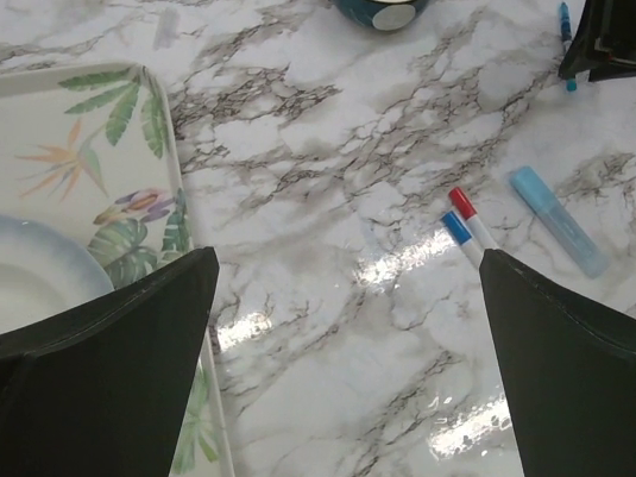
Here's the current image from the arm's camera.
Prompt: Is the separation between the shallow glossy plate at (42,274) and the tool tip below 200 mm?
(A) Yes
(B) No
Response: (B) No

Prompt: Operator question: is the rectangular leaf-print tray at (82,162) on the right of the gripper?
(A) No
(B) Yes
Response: (A) No

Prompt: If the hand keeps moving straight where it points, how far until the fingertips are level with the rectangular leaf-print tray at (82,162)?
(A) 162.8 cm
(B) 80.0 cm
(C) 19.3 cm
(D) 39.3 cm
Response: (C) 19.3 cm

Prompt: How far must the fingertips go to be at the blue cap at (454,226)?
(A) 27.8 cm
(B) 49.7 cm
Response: (A) 27.8 cm

